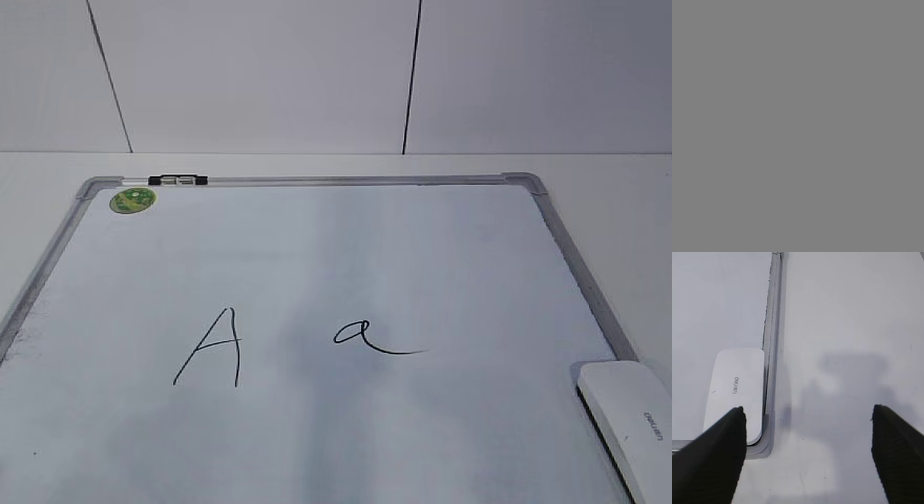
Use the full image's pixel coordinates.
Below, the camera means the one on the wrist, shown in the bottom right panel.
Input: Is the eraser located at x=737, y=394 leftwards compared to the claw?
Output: yes
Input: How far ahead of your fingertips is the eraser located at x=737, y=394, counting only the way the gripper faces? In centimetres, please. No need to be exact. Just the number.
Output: 16
